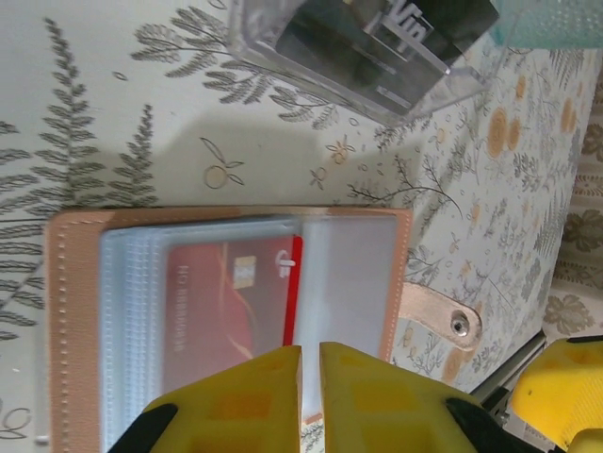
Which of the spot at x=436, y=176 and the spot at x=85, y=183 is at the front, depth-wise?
The spot at x=85, y=183.
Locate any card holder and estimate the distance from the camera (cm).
x=73, y=302, 9.7 cm
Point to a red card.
x=220, y=302
